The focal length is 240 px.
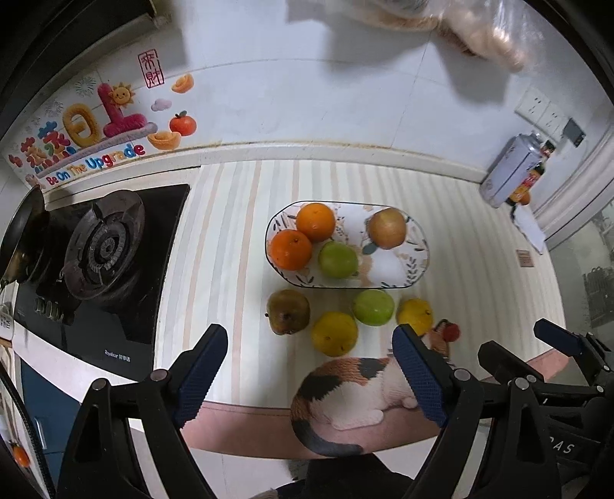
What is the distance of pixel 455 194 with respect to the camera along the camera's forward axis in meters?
0.479

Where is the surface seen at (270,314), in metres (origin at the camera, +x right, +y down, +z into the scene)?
(-0.048, 0.069, 0.294)

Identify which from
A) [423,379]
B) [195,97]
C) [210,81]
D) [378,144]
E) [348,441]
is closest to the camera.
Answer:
[423,379]

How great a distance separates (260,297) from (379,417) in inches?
10.41

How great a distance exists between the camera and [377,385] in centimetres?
30.8

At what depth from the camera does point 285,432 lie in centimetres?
27.4

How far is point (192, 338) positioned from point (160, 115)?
1.425 feet

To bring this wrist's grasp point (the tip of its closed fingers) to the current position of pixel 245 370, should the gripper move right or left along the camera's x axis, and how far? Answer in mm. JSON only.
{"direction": "left", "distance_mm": 92}

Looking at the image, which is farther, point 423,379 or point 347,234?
point 347,234

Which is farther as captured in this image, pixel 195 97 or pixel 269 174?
pixel 269 174

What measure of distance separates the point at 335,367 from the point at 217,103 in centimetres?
49.9

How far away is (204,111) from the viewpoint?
0.357 m

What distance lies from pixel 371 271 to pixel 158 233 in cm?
40.2

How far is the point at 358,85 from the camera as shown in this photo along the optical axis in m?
0.324

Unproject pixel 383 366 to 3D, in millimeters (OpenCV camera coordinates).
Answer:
(115, 161, 321)

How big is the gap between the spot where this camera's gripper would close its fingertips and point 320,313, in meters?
0.227

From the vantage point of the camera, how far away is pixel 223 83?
308 millimetres

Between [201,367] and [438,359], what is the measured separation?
98mm

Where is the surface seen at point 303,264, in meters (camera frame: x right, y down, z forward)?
(-0.007, 0.005, 0.344)

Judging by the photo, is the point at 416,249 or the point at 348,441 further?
the point at 416,249

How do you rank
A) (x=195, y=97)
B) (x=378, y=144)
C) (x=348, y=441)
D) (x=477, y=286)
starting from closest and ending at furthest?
(x=348, y=441) < (x=195, y=97) < (x=477, y=286) < (x=378, y=144)

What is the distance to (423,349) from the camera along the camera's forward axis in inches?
3.48

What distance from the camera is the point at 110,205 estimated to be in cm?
37.5

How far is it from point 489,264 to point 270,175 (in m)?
0.512

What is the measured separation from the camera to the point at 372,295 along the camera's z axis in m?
0.317

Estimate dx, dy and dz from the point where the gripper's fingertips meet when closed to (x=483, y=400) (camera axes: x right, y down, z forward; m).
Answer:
(0.060, 0.013, -0.077)

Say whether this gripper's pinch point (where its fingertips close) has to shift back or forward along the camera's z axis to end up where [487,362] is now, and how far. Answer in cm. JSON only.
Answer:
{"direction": "back", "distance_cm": 2.4}
